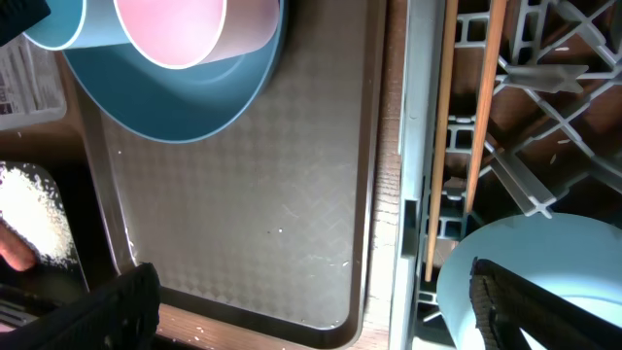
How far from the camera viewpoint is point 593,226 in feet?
0.537

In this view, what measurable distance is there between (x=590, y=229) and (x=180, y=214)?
1.088 feet

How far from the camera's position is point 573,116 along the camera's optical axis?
0.178 m

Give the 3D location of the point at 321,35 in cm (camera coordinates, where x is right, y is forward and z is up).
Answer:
(1.0, 23.2, 10.2)

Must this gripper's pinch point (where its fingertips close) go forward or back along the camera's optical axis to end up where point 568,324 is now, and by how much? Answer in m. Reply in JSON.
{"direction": "back", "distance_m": 0.035}

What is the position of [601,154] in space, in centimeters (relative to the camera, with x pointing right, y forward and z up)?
(17.6, 18.8, 1.2)

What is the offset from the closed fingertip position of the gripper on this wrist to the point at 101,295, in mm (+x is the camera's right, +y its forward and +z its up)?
(-49, -20, 6)

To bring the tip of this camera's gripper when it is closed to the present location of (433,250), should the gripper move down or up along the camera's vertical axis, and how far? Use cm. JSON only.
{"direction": "down", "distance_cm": 2.5}

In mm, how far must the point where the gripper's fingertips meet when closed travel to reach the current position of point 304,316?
252

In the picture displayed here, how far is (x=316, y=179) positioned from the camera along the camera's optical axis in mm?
269

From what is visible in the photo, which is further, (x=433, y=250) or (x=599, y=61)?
(x=433, y=250)

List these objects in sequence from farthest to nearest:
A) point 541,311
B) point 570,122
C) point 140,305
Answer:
point 570,122 → point 140,305 → point 541,311

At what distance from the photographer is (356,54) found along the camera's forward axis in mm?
228

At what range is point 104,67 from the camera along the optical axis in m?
0.267

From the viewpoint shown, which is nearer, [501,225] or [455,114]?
[501,225]

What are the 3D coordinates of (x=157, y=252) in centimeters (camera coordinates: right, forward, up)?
(-17.5, 36.6, -9.2)

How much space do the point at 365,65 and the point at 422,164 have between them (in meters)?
0.114

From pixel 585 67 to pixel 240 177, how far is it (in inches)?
9.73

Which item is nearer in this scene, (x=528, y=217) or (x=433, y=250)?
(x=528, y=217)

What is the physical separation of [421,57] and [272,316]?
30.1 centimetres

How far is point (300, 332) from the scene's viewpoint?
32.6cm

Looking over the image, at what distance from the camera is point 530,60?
0.602ft

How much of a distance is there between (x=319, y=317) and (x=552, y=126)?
253mm

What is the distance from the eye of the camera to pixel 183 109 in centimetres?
27.3

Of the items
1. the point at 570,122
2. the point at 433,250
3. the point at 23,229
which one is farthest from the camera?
the point at 23,229

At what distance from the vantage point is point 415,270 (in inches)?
6.52

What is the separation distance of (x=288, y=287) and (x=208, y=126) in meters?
0.176
